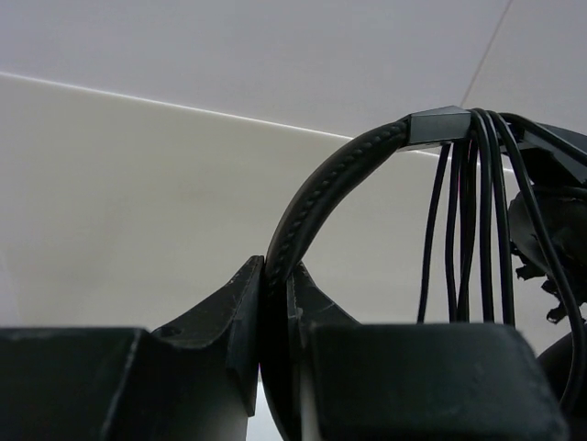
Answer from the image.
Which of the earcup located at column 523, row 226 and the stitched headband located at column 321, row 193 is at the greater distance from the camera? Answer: The earcup.
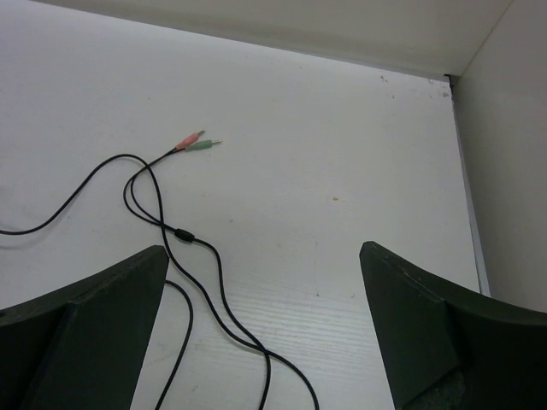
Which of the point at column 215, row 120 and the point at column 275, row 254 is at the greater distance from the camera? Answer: The point at column 215, row 120.
